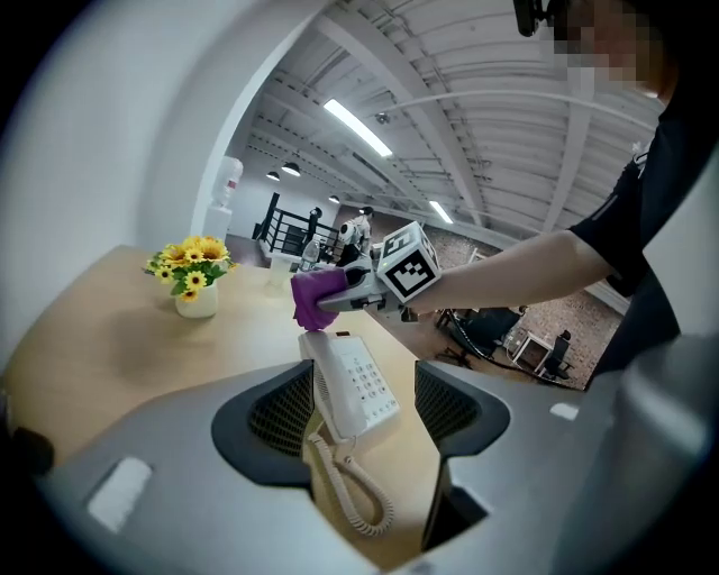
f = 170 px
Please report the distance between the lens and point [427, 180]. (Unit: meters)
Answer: Approximately 3.516 m.
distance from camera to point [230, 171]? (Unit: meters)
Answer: The depth is 1.133 m.
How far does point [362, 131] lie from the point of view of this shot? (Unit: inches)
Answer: 72.6 in, roughly.
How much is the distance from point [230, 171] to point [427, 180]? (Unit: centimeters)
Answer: My estimate is 388.8 cm.
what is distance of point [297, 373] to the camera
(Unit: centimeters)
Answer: Somewhere near 7.0 cm.
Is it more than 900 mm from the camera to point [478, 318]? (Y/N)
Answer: Y
